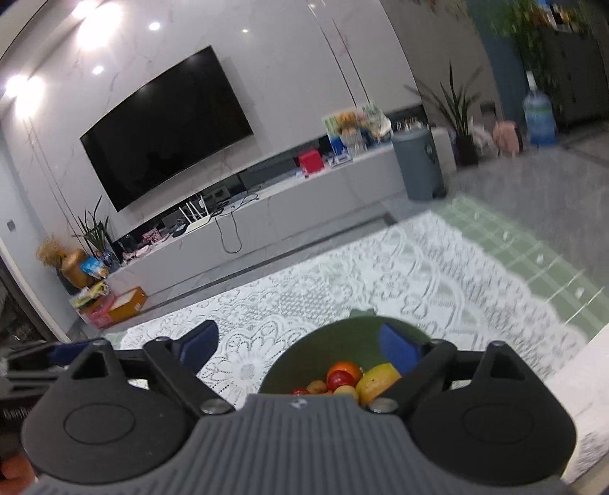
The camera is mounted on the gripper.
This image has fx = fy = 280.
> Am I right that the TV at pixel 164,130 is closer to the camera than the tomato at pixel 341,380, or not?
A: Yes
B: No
B
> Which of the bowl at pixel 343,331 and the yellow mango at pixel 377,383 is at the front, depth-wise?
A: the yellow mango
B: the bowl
A
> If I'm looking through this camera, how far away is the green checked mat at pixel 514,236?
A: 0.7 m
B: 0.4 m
B
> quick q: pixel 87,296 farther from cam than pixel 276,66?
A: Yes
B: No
A
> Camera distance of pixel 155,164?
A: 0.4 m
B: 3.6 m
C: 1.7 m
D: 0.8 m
C
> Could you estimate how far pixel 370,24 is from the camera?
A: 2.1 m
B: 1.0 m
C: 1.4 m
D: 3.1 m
C
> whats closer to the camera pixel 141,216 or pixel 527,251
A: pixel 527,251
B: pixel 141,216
A
